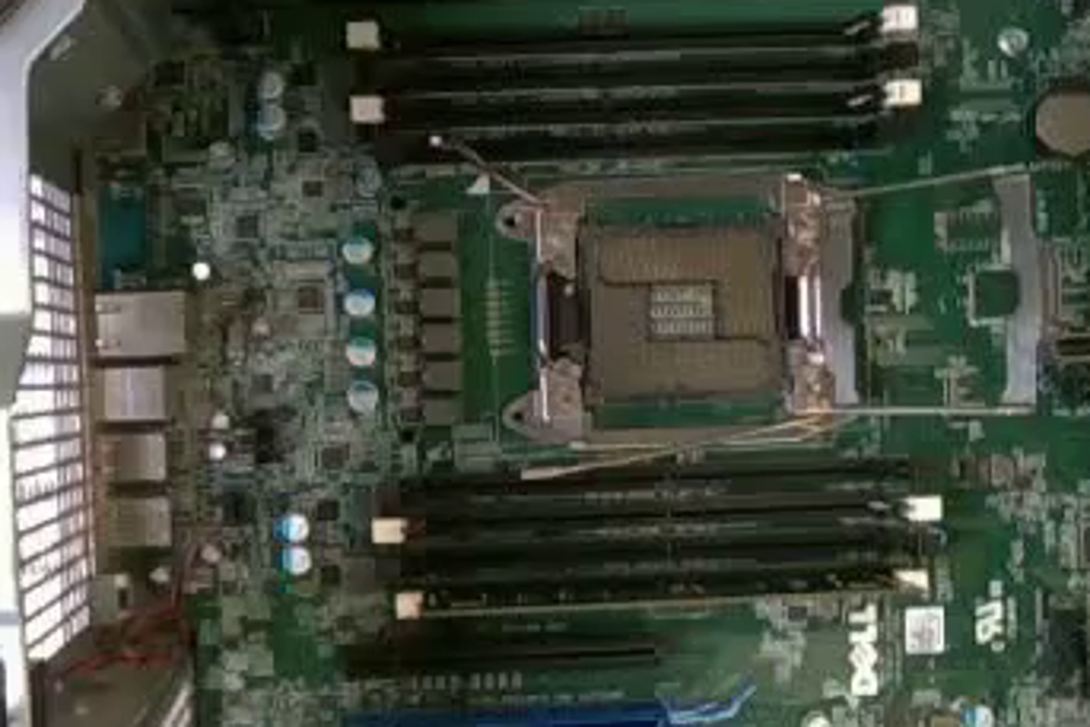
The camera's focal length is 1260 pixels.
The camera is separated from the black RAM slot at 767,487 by 35.2 cm.
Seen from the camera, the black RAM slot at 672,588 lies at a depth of 35.3 cm.
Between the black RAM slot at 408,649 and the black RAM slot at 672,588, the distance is 7.6 cm.
